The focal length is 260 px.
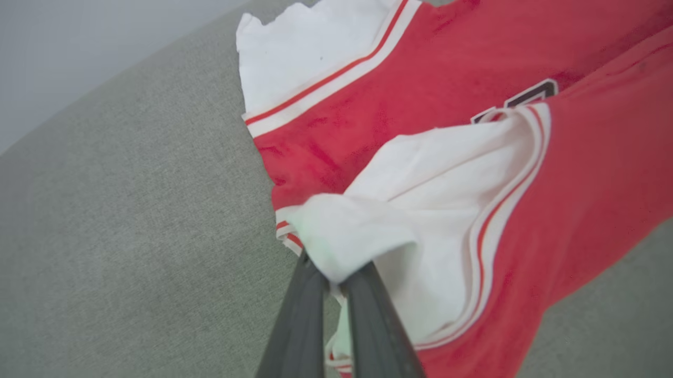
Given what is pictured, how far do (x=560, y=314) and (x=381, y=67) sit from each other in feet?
0.591

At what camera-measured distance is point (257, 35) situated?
22.3 cm

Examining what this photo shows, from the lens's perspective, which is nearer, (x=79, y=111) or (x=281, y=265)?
(x=281, y=265)

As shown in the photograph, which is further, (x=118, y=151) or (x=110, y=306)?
(x=118, y=151)

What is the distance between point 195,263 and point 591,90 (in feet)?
0.892

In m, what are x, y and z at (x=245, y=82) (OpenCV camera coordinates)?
(-0.073, -0.078, 0.206)

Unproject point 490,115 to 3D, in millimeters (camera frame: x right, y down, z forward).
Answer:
(92, -37, 153)

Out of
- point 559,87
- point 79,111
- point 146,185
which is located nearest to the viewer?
point 559,87

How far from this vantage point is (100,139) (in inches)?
9.25

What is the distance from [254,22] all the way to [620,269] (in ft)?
1.034

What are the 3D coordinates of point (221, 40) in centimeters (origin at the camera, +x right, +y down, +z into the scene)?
(-10.8, -13.0, 23.9)

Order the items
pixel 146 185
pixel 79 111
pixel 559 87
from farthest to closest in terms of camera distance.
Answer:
pixel 79 111 > pixel 146 185 > pixel 559 87

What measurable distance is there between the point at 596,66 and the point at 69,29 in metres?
0.525

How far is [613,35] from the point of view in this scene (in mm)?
158

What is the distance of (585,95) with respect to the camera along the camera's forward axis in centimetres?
14.4

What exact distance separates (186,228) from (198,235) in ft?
0.041

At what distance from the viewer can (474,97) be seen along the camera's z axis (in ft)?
0.520

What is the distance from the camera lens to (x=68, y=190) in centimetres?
22.6

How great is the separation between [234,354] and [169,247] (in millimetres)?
87

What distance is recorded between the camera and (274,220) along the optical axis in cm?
17.3

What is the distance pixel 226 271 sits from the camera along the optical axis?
169mm

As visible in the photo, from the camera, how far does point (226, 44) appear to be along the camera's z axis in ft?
0.773

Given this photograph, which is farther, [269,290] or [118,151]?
[118,151]
